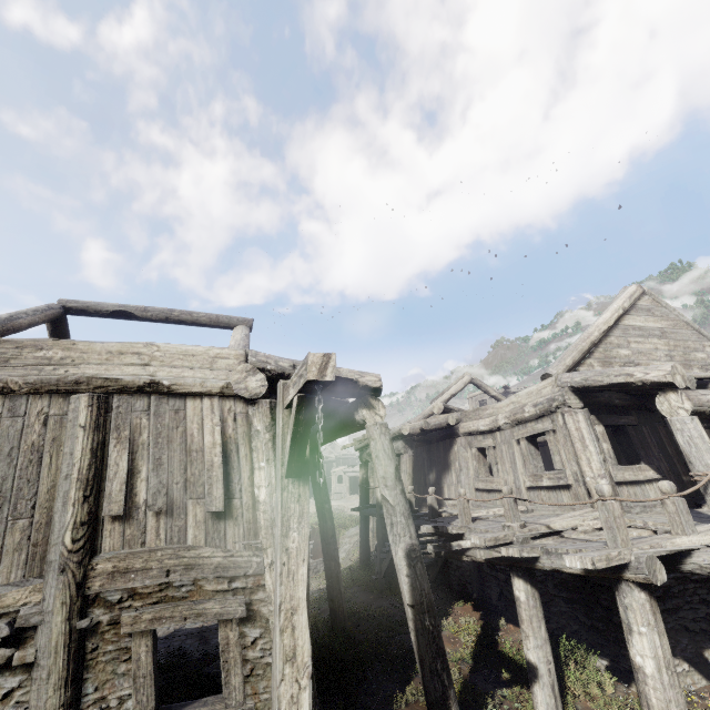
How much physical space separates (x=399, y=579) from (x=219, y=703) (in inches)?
108

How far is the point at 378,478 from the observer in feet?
19.8

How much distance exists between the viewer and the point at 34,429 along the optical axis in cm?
461

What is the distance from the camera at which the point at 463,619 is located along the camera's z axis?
941 cm

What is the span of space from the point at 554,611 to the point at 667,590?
233 cm

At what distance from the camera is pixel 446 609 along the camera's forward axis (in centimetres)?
1005

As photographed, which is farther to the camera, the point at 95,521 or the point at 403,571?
the point at 403,571

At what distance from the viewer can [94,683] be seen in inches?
154

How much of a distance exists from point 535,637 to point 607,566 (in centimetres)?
284

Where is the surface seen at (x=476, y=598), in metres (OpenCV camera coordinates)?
(3.60, 7.21, 10.52)

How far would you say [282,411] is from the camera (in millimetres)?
3445

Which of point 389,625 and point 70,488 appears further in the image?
point 389,625

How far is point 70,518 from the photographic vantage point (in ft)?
14.1

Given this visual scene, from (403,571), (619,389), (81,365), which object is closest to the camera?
(81,365)

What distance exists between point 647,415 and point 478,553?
606cm

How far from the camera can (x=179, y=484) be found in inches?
194

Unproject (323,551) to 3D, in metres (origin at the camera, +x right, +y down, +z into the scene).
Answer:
(-0.84, 5.25, 9.47)

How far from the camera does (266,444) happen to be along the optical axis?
5410 millimetres

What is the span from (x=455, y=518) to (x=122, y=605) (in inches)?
284

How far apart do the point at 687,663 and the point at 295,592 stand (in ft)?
27.1

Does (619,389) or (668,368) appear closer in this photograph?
(668,368)

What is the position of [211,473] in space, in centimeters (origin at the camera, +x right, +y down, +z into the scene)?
(-203, 167, 503)

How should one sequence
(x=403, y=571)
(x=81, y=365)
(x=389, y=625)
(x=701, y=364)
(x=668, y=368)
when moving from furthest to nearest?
(x=701, y=364)
(x=389, y=625)
(x=668, y=368)
(x=403, y=571)
(x=81, y=365)
